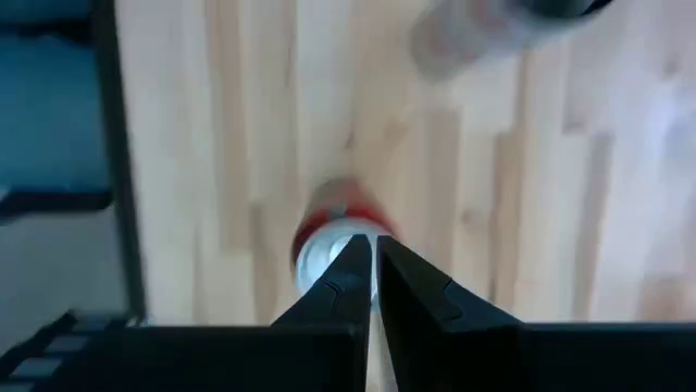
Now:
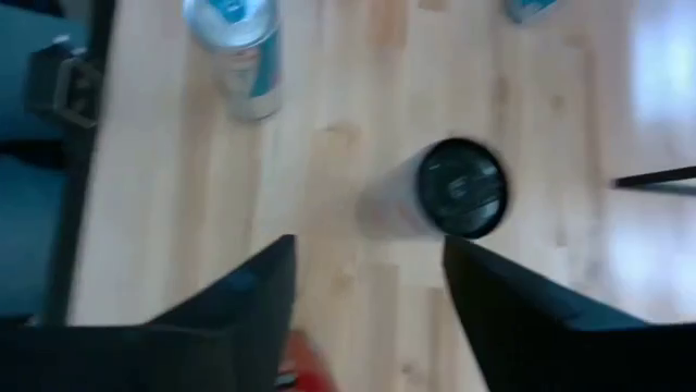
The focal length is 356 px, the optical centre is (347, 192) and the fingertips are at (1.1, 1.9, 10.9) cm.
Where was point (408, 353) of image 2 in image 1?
[468, 202]
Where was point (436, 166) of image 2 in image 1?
out of view
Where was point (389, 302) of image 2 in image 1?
[449, 149]
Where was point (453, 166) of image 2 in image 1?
out of view
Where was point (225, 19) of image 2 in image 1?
out of view
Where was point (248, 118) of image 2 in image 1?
out of view
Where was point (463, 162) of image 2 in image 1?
out of view
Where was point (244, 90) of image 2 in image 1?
out of view
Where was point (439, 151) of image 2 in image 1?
out of view
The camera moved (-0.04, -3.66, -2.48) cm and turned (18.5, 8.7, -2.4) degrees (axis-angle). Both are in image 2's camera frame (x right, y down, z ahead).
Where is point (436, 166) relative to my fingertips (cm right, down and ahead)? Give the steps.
In image 1: out of view, so can't triangulate
Depth ≈ 18.3 cm
Right of the camera = (x − centre x) × depth ÷ focal length = (436 − 347) × 18.3 ÷ 356 = 4.6 cm
Down from the camera = (y − centre y) × depth ÷ focal length = (166 − 192) × 18.3 ÷ 356 = -1.3 cm
From the fingertips = (right, down, depth) − fingertips = (4.6, -1.3, 18.3) − (1.1, 1.9, 10.9) = (3.5, -3.2, 7.4) cm
Is that point where the fingertips would close? no
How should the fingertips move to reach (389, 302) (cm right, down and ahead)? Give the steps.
In image 1: (449, 149)
Lens distortion: small
With the camera's turn undone = (449, 149) rotated by (-18.5, -8.7, 2.4) degrees = (392, 268)
Parallax in y = 268 − 302 = -34 px
Pixels from centre = 268 − 192 = 76 px
Depth = (focal length × move down − pixels from centre × move ahead) ÷ parallax = (356 × (-3.66) − 76 × (-2.48)) ÷ (-34) = (-1302.96 − (-188.48)) ÷ (-34) = -1114.48 ÷ (-34) = 32.8 cm
Right of the camera = (x − centre x) × depth ÷ focal length = (389 − 347) × 32.8 ÷ 356 = 3.9 cm
Down from the camera = (y − centre y) × depth ÷ focal length = (302 − 192) × 32.8 ÷ 356 = 10.1 cm
From the fingertips = (right, down, depth) − fingertips = (3.9, 10.1, 32.8) − (1.1, 1.9, 10.9) = (2.8, 8.2, 21.9) cm
Is that point where the fingertips would close? no
